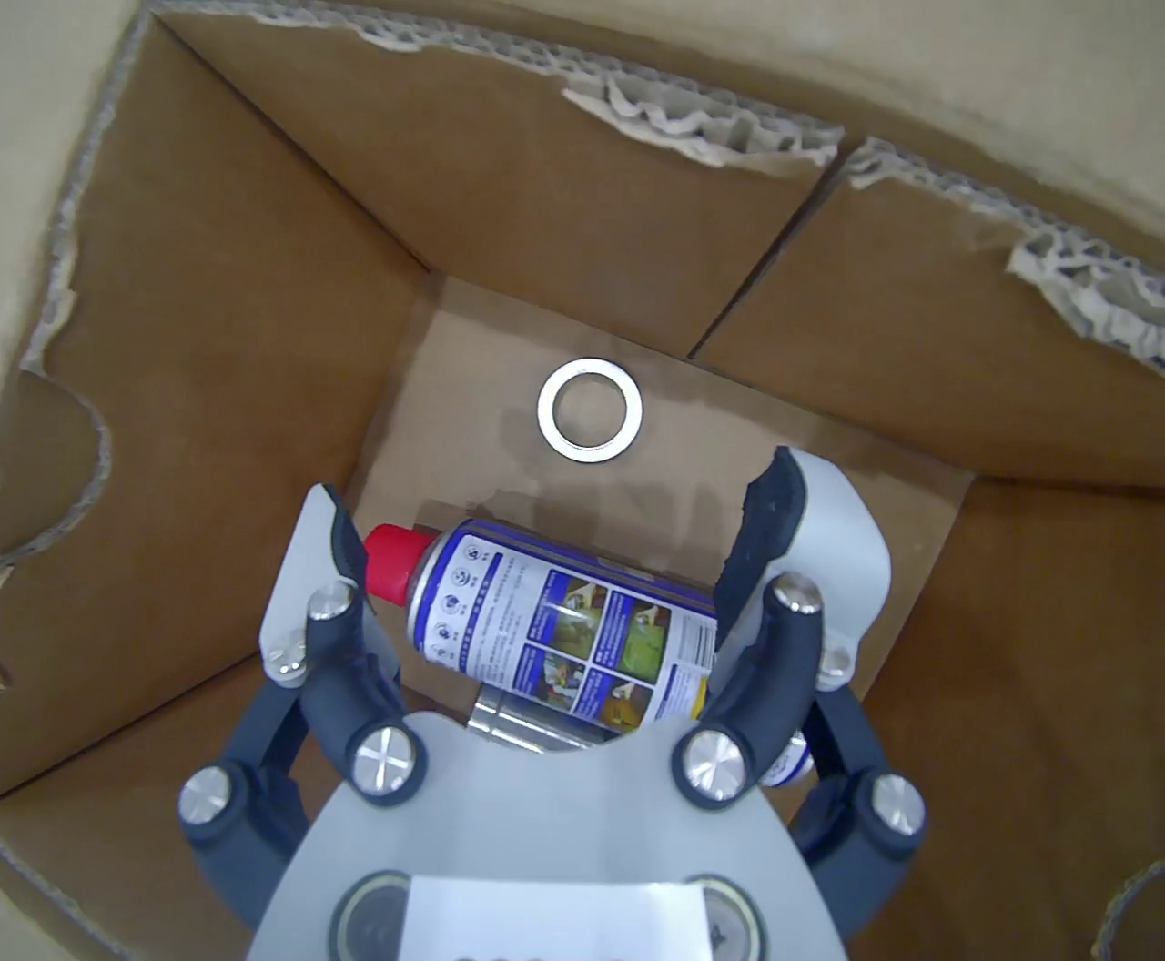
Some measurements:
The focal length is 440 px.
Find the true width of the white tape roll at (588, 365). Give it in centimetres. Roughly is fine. Approx. 5 centimetres.
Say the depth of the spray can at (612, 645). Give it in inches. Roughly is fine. Approx. 6 inches.
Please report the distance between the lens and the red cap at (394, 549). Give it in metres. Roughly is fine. Approx. 0.19 metres.
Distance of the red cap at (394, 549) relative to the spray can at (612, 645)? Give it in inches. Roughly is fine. Approx. 4 inches.
